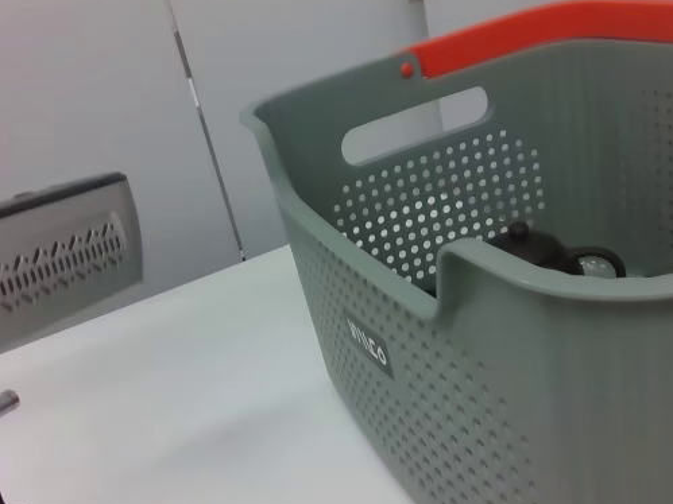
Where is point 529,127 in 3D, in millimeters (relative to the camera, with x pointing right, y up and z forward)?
(139, 90, 599)

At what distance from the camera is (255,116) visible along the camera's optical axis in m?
0.482

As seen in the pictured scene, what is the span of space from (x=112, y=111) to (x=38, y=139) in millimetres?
75

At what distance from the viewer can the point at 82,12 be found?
29.87 inches

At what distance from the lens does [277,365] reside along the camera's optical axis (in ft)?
1.959

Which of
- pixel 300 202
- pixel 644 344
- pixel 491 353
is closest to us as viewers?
pixel 644 344

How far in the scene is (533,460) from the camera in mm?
282

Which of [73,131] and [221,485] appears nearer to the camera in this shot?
[221,485]

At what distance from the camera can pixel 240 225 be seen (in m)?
0.869

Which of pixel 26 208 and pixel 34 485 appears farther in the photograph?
pixel 34 485

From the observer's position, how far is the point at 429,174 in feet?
1.918

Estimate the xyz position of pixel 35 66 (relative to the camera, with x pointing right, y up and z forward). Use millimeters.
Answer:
(-278, 171, 762)

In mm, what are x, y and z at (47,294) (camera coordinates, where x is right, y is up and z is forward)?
(-103, -15, 291)

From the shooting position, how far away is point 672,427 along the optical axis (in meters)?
0.243

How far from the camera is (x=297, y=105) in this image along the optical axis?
0.523 meters

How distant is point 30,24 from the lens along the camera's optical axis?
2.459 ft

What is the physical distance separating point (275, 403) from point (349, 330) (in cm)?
15.2

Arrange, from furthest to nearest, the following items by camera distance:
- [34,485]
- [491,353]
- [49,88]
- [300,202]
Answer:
[49,88] → [34,485] → [300,202] → [491,353]

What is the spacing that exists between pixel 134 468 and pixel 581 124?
0.389m

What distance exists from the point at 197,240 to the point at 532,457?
2.044 feet

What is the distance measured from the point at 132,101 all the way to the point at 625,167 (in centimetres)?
46.2

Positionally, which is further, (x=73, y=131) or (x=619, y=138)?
(x=73, y=131)

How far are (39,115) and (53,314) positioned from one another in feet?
1.764
